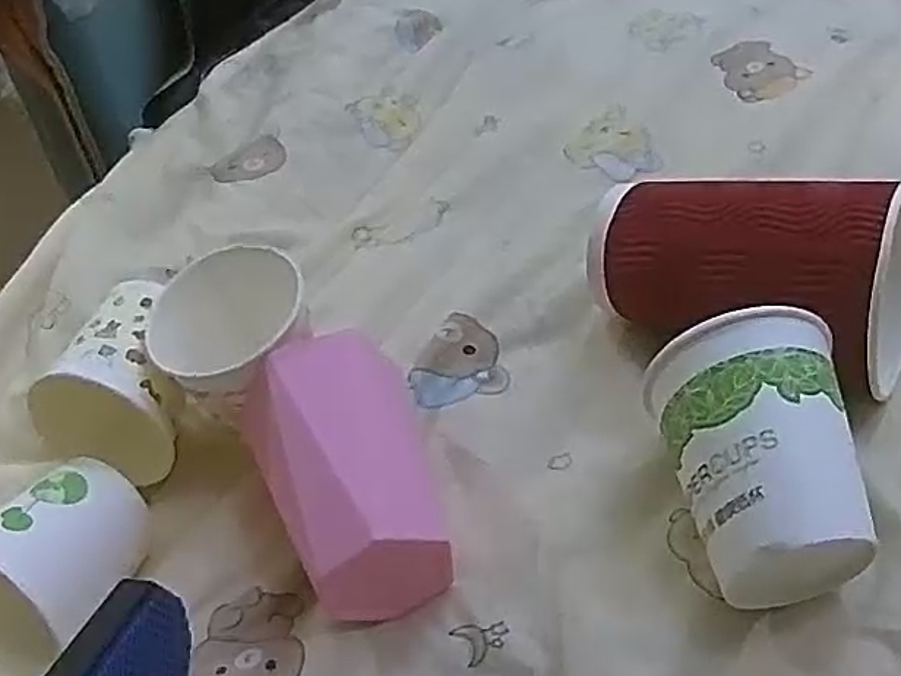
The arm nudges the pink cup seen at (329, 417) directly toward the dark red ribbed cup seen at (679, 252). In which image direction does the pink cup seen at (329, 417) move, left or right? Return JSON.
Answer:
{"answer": "right"}
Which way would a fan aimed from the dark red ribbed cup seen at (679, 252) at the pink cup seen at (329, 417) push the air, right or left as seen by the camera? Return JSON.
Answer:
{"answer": "left"}
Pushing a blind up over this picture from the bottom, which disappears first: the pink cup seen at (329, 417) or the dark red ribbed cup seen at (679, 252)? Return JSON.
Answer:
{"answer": "the pink cup"}
